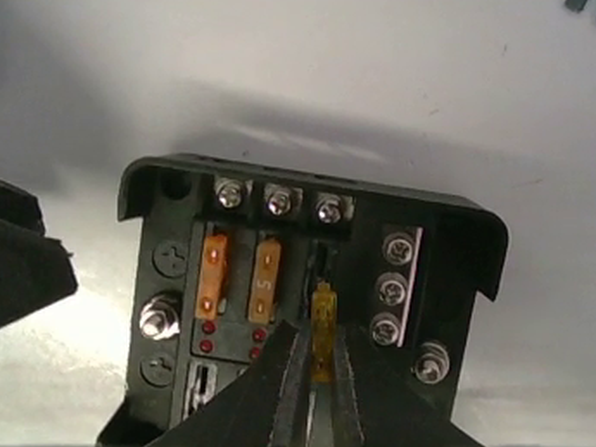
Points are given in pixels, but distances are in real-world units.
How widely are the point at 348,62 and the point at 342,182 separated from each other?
3.6cm

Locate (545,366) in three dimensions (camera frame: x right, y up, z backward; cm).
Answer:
(6.9, -4.0, -18.5)

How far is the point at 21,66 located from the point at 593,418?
184 millimetres

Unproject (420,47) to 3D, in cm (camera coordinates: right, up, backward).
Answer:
(3.2, 4.5, -17.6)

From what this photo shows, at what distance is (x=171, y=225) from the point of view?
167 millimetres

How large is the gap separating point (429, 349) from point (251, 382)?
7.4 cm

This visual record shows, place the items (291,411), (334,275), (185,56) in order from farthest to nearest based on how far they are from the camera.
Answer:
1. (185,56)
2. (334,275)
3. (291,411)

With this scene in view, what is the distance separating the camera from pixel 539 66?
0.570 ft

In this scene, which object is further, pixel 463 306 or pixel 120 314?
pixel 120 314

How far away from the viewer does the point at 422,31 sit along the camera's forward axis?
6.89 inches

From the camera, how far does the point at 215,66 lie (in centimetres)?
18.1

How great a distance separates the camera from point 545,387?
0.610 ft

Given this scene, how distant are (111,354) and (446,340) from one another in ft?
0.311

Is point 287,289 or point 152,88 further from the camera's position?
point 152,88

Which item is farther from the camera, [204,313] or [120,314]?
[120,314]

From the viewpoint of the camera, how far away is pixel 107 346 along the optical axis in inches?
7.65

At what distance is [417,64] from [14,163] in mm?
111

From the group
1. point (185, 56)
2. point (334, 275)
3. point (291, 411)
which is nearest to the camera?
point (291, 411)

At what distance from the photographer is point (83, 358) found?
0.195m

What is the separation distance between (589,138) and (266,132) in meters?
0.085

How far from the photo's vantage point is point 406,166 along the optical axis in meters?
0.180

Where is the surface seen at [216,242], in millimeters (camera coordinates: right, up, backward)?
(-18, -4, -157)

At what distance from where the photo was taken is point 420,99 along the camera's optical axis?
0.582 feet
